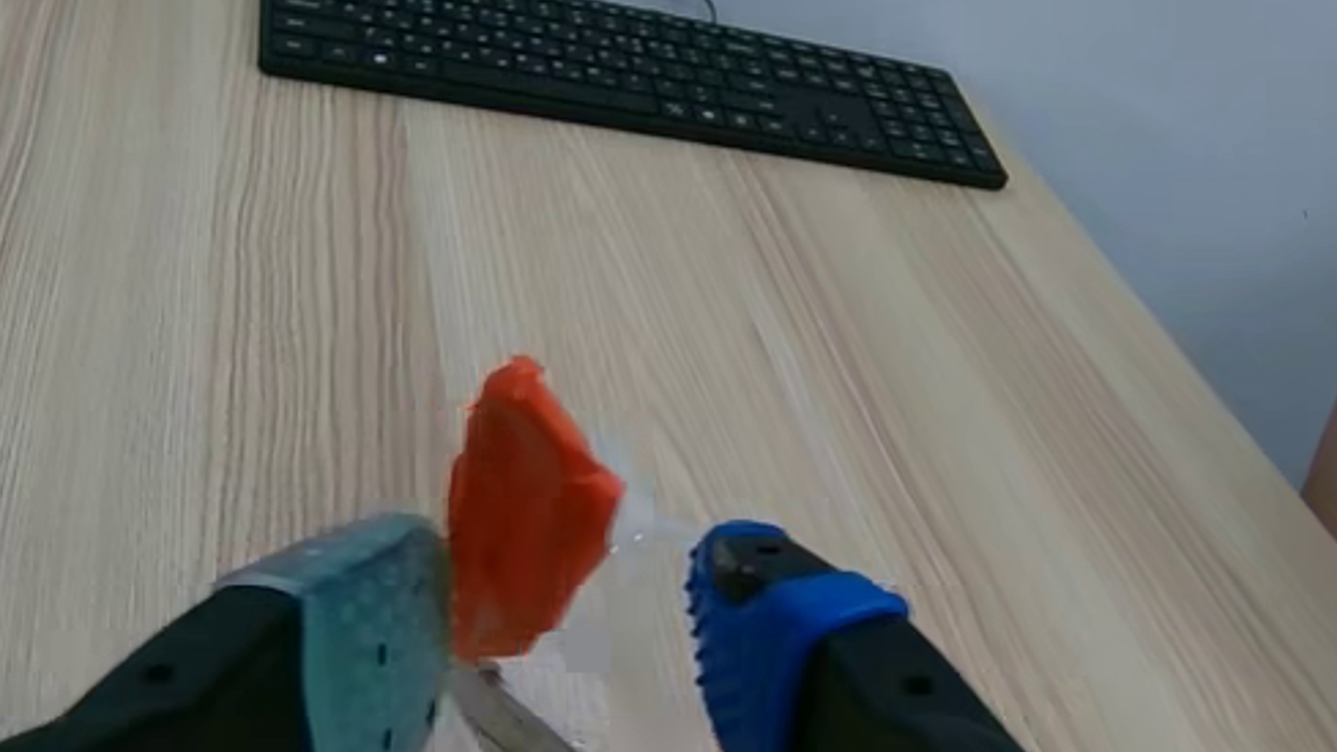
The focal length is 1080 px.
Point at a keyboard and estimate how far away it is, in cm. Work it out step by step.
Location: (627, 56)
Edges: (260, 1), (970, 114)
Size in pixels = sqrt((970 - 260)^2 + (114 - 1)^2) = 719 px
True size ≈ 40.4 cm
Depth = focal length * true size / size in pixels = 1080 * 40.4 / 719 = 60.7 cm
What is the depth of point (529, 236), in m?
0.46
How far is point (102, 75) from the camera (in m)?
0.46
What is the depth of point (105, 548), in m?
0.30
